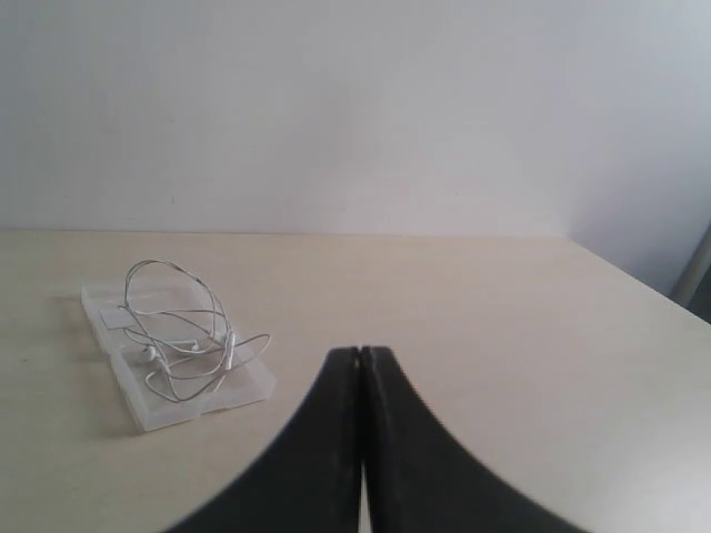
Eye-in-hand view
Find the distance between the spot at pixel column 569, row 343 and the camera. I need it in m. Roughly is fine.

approximately 0.71 m

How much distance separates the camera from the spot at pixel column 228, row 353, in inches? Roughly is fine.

approximately 20 in

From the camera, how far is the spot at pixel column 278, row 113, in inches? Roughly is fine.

approximately 27 in

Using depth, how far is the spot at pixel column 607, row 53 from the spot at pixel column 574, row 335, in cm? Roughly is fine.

approximately 49 cm

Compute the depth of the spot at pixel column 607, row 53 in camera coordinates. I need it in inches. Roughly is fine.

approximately 36 in

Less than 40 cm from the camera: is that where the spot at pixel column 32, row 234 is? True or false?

false

